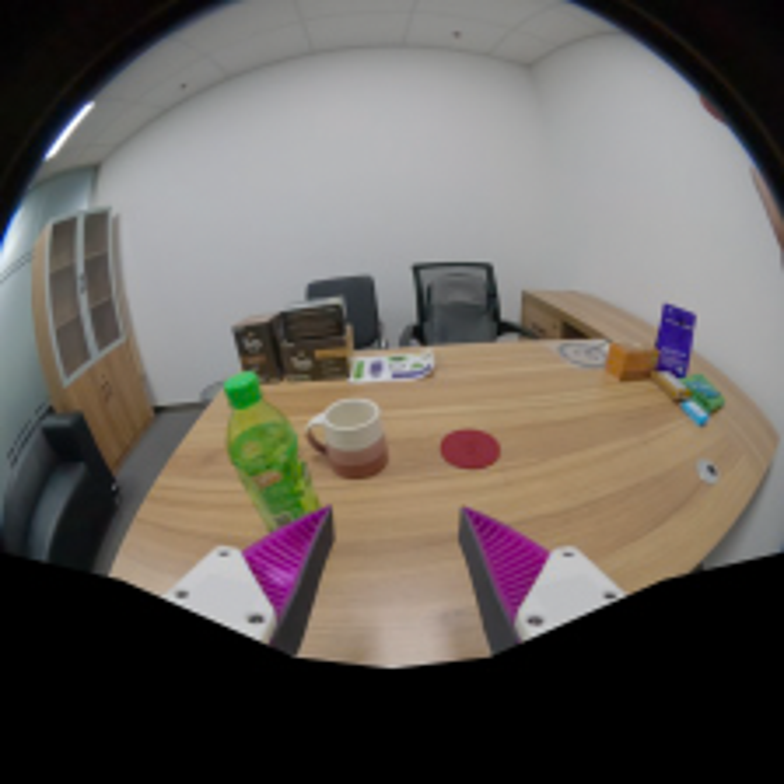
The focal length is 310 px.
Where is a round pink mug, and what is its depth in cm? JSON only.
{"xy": [355, 446], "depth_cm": 37.2}
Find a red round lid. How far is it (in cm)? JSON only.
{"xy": [460, 446], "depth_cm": 43.4}
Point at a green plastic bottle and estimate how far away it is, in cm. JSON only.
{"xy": [260, 442], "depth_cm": 22.3}
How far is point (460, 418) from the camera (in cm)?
50.2
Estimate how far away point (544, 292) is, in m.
1.413
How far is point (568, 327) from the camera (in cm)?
111.5
